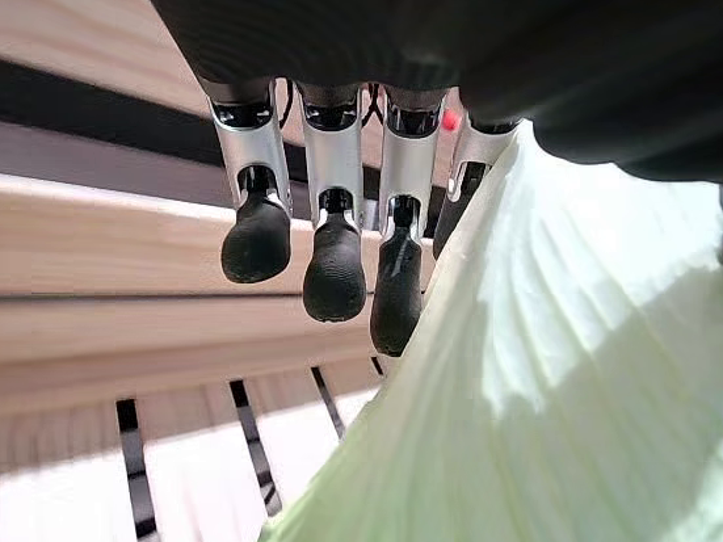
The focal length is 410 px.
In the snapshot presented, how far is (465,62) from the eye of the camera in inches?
2.50

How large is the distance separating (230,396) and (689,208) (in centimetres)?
34.2

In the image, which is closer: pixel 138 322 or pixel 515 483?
pixel 515 483

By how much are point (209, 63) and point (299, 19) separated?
24 mm

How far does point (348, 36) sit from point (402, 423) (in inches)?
3.16

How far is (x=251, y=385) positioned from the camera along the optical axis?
37.6cm

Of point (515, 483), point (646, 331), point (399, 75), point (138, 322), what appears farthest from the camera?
point (138, 322)

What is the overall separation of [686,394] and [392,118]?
15.8 cm

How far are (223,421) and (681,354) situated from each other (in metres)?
0.315

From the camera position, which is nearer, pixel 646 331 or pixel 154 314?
pixel 646 331

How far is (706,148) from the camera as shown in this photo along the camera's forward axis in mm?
69

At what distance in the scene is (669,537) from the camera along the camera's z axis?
0.123 meters

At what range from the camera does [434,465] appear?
9.9 centimetres

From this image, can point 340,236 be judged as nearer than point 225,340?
Yes

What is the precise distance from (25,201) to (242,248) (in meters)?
0.160

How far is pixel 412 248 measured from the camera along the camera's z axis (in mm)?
124

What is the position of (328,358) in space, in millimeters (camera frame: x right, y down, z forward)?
(-36, 97, 443)

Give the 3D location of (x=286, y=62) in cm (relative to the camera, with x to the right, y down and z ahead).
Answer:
(-1.3, -3.7, 7.7)

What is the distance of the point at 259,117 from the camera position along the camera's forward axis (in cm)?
11.3

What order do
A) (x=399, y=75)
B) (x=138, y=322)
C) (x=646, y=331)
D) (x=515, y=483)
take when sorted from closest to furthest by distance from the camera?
(x=399, y=75) → (x=515, y=483) → (x=646, y=331) → (x=138, y=322)

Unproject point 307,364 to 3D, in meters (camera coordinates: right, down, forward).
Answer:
(-0.056, 0.098, 0.426)

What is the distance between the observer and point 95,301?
0.270 meters

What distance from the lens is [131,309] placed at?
290mm
